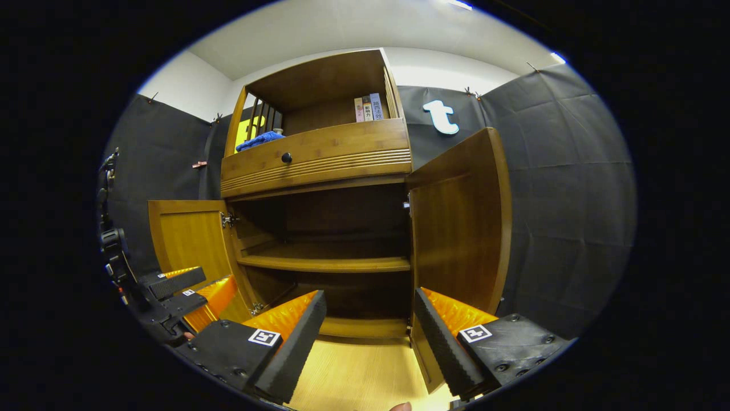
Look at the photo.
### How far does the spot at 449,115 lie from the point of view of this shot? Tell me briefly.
Looks like 919 mm.

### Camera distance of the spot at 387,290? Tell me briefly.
Looks like 787 mm.

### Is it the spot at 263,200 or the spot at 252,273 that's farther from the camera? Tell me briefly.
The spot at 263,200 sits farther back.

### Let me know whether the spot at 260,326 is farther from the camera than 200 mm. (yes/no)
No.

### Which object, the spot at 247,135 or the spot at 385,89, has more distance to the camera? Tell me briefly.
That would be the spot at 385,89.

